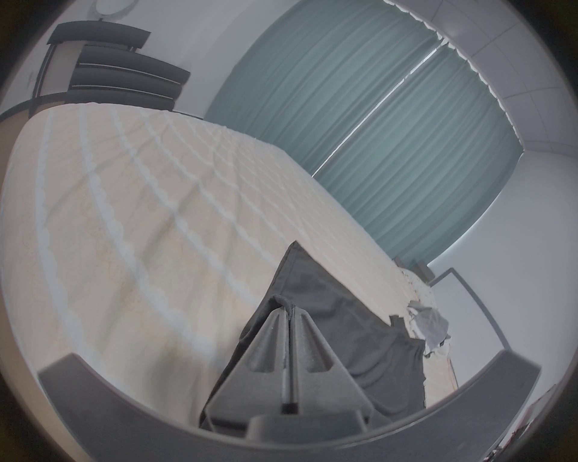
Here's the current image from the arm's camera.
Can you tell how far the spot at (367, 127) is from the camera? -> It's about 122.4 cm away.
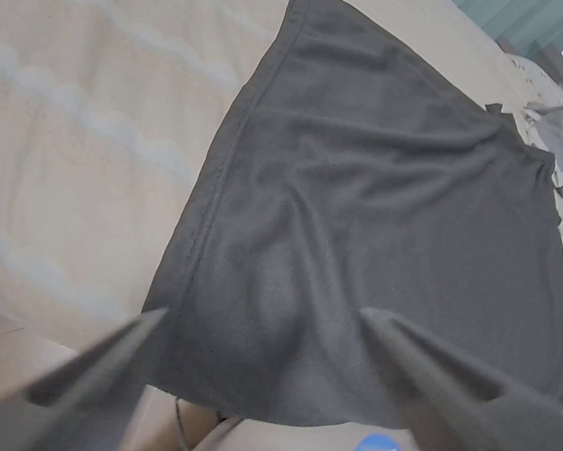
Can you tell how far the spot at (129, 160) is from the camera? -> It's about 12.8 cm away.
